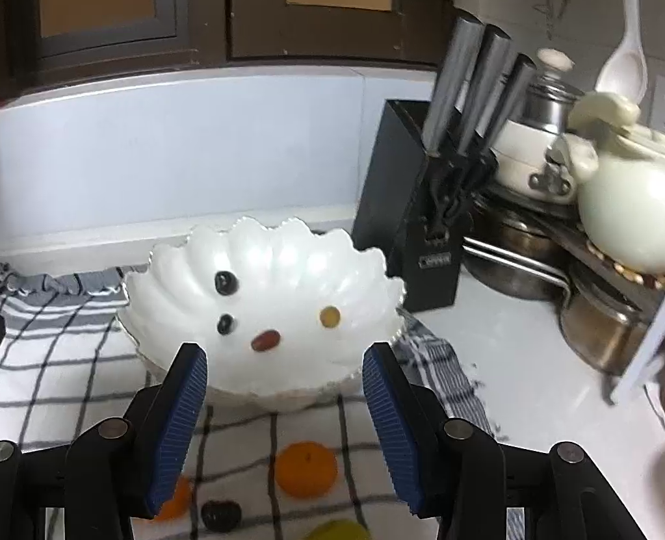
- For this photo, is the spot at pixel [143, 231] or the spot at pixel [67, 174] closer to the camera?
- The spot at pixel [67, 174].
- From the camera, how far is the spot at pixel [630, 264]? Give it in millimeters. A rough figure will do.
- About 323 mm.
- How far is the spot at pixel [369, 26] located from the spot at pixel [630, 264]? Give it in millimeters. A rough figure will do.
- About 473 mm.
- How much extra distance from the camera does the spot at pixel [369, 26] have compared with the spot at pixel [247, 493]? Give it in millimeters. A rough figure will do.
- About 246 mm.
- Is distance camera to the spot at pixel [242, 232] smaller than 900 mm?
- Yes.
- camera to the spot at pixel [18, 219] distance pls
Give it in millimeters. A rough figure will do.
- About 434 mm.
